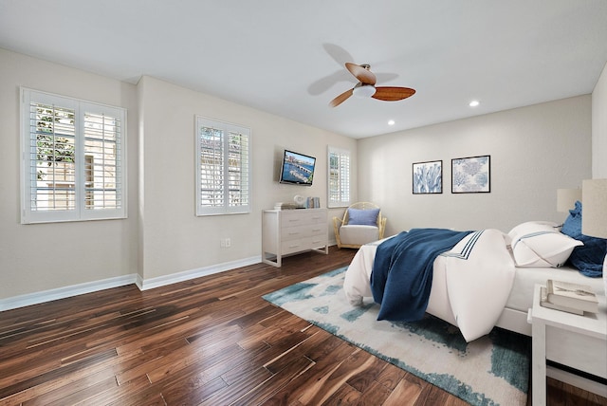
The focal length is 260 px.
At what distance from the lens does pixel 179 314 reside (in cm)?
246

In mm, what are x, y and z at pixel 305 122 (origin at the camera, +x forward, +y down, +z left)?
(5090, -1598, -47)

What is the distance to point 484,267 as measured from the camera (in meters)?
1.87

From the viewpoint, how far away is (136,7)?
2.01 m

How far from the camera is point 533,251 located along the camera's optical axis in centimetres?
195

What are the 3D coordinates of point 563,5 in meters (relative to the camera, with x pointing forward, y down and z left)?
(1.99, -1.54, -2.03)

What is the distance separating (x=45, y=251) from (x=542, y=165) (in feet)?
22.3

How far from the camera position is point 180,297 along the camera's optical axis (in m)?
2.87

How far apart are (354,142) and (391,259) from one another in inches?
182

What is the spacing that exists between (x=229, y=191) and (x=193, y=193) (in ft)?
1.82

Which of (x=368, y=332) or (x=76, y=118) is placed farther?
(x=76, y=118)

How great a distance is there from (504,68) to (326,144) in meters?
3.29

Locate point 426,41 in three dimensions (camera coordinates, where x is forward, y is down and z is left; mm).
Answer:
(2436, -1543, -1172)

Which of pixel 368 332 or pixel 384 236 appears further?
pixel 384 236

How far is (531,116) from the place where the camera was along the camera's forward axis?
4113 millimetres

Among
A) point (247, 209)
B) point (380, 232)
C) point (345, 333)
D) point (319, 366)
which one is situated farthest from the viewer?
point (380, 232)

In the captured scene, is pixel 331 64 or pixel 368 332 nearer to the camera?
pixel 368 332

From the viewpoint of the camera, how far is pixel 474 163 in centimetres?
470

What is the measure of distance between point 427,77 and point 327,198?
3.09 m

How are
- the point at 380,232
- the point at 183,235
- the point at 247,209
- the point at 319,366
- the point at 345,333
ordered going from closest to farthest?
the point at 319,366 → the point at 345,333 → the point at 183,235 → the point at 247,209 → the point at 380,232

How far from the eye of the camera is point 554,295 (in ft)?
4.31

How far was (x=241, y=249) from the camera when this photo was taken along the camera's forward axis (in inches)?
163

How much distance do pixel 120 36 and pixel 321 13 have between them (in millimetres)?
1870
